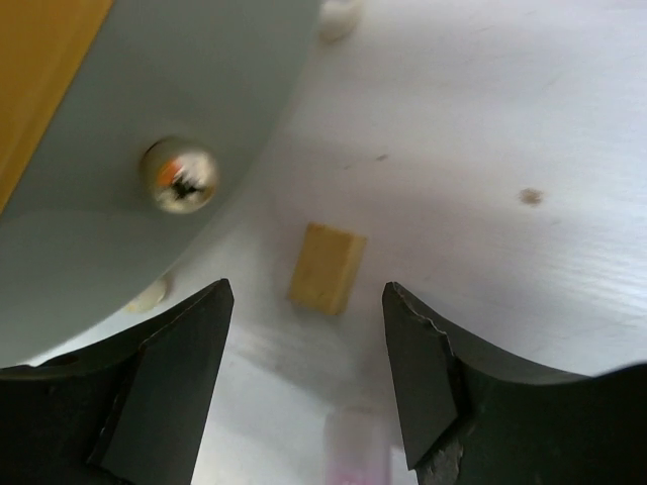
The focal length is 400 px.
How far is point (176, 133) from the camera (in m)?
0.120
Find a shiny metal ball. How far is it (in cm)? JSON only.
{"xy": [179, 174], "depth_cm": 11.8}
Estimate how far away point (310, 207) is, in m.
0.167
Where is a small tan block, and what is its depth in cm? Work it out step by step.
Pixel: (326, 268)
Edge pixels: (313, 310), (338, 229)
Span in the image = √((338 - 313)² + (310 - 229)²) = 85 px
Actual span ≈ 3.4 cm
Depth = focal length × actual span / span in the image = 400 × 3.4 / 85 = 16.0 cm
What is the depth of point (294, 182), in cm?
17.1
